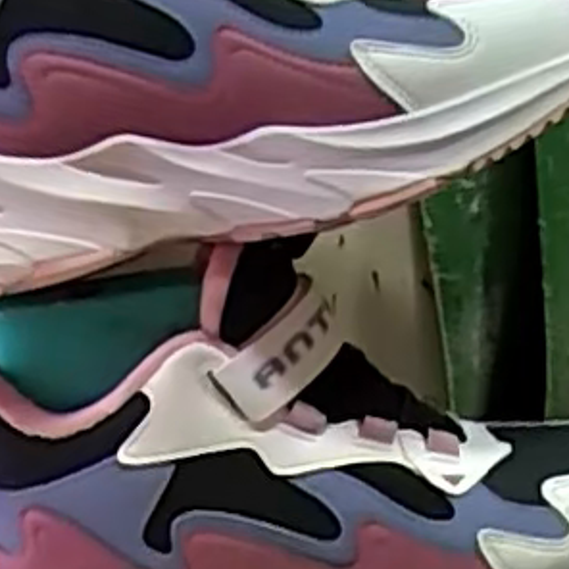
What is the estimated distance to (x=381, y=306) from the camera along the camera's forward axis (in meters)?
0.478

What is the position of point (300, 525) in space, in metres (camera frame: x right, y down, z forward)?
(0.005, 0.079, 0.376)

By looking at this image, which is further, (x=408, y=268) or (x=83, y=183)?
(x=408, y=268)

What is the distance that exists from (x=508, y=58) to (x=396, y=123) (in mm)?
39

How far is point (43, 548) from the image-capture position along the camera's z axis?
374 mm

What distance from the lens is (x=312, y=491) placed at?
374 mm

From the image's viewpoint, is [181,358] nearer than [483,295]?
Yes

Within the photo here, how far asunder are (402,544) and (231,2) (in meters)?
0.185

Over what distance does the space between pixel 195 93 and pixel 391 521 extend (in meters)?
0.156

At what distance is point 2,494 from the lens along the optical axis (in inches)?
14.78

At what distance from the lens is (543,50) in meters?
0.335

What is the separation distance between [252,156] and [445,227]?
0.139 m

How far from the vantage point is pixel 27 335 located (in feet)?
1.207

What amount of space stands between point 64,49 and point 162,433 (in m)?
0.125

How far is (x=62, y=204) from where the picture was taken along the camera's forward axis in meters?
0.338

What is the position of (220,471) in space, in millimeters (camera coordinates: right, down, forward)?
(-21, 61, 370)

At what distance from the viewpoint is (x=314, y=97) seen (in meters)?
0.330

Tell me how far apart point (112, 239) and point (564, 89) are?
14.1 cm

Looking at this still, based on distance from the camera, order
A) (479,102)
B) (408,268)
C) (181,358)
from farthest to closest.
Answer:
(408,268) → (181,358) → (479,102)

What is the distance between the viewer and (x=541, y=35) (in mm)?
338

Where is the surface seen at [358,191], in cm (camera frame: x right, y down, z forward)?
(2.2, -2.7, 33.0)

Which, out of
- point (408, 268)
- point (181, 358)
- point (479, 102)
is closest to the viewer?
point (479, 102)

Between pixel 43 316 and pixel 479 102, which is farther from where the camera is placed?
pixel 43 316
